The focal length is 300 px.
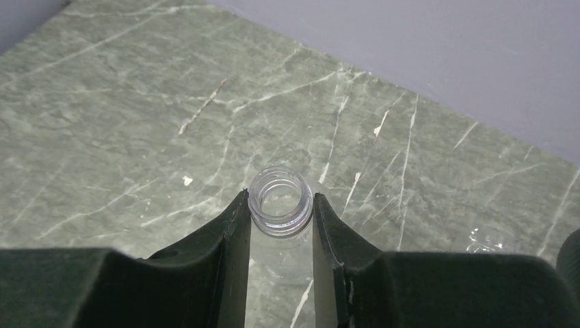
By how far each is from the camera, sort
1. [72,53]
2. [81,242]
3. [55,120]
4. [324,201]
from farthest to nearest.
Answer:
[72,53] > [55,120] > [81,242] > [324,201]

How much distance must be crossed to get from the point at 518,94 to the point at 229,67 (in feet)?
1.266

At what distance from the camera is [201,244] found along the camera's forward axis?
8.3cm

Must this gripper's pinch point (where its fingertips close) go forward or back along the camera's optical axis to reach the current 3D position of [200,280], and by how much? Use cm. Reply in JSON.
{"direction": "back", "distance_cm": 9.2}

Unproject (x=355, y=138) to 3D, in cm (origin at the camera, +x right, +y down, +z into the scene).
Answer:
(8.0, -3.2, 39.5)

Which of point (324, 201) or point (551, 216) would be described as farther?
point (551, 216)

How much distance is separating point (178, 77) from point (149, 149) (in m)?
0.114

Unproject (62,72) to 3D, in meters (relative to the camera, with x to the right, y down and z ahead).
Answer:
(-0.316, -0.123, 0.399)

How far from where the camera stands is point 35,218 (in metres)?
0.318

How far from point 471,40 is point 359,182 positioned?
0.213 meters

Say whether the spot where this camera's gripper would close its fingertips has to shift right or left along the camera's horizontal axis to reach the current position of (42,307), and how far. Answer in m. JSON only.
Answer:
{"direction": "left", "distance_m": 0.020}

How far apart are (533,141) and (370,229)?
0.918 feet

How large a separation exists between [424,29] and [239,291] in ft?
1.244

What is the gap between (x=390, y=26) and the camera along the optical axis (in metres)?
0.378

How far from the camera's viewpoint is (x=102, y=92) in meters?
0.390

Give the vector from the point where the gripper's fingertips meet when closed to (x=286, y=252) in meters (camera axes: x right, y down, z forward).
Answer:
(-0.003, 0.079, 0.173)

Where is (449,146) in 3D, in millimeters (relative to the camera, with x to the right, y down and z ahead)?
(211, -22, 404)

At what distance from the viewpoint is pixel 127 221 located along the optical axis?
325mm

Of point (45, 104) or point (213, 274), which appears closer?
point (213, 274)

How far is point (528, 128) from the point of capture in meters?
0.404

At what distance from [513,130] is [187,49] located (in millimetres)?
484

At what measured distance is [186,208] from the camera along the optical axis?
33.7 centimetres

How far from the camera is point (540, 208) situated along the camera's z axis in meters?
0.377

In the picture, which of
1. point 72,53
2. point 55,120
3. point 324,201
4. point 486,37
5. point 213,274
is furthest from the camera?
point 72,53

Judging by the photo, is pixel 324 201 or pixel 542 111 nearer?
pixel 324 201

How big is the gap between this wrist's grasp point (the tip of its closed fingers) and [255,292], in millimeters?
199

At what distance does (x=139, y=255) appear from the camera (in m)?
0.311
